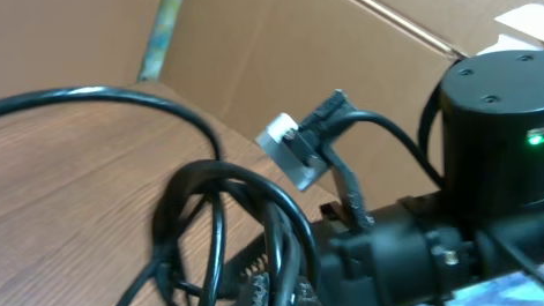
1. Of the spot at pixel <17, 137> and the spot at pixel <514, 281>, which is a longer way from the camera?
The spot at pixel <514, 281> is more distant.
2. Of the spot at pixel <441, 281> and the spot at pixel <37, 290>, which is a longer way from the camera?
The spot at pixel <37, 290> is more distant.
3. Of the spot at pixel <131, 144> and the spot at pixel <221, 91>, which is a longer way from the camera?
The spot at pixel <221, 91> is more distant.
